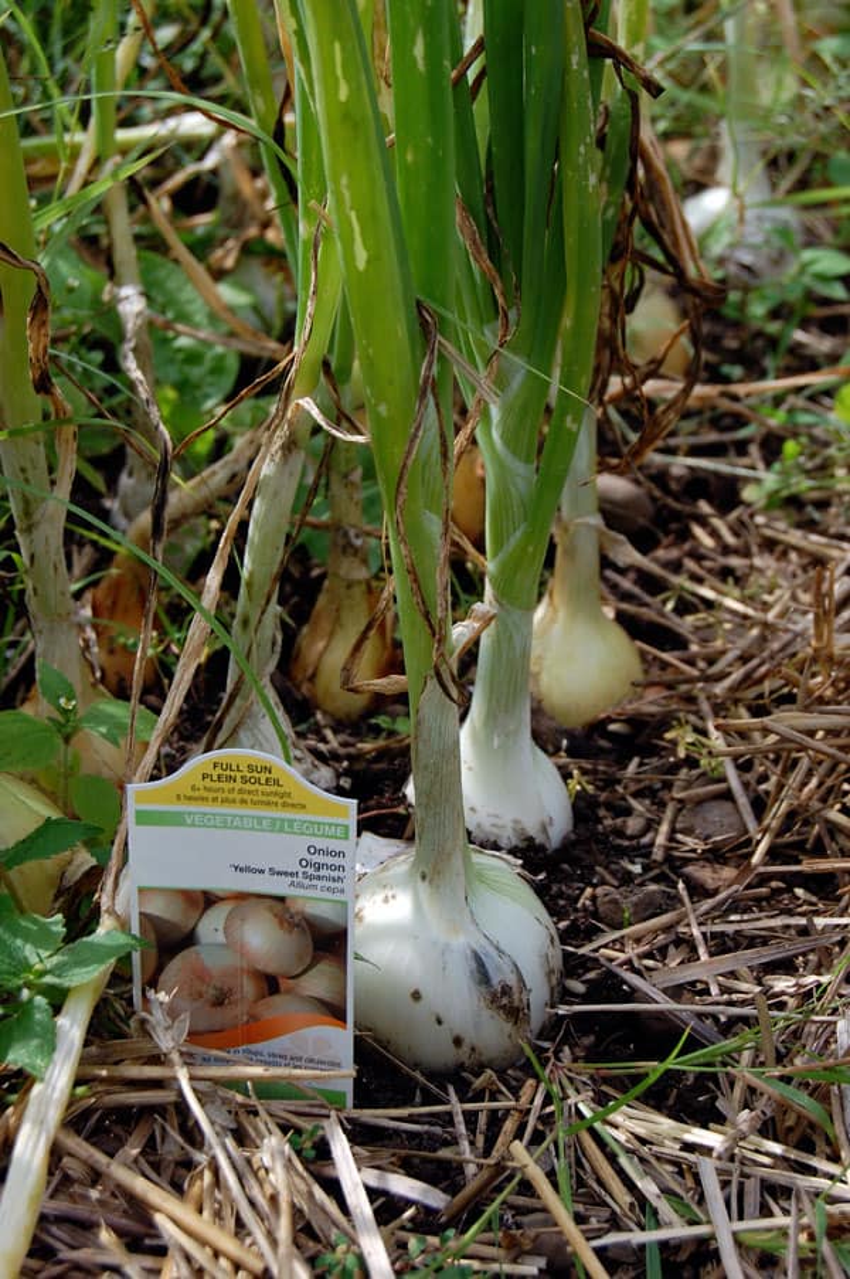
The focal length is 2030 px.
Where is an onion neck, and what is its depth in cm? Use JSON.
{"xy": [503, 681], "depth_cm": 80.8}
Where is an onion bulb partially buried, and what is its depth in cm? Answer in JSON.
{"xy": [343, 607], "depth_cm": 91.3}
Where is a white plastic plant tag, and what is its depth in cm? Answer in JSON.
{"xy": [250, 915], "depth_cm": 69.4}
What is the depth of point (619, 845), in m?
0.854
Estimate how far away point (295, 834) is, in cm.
68.0
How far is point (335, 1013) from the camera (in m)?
0.691
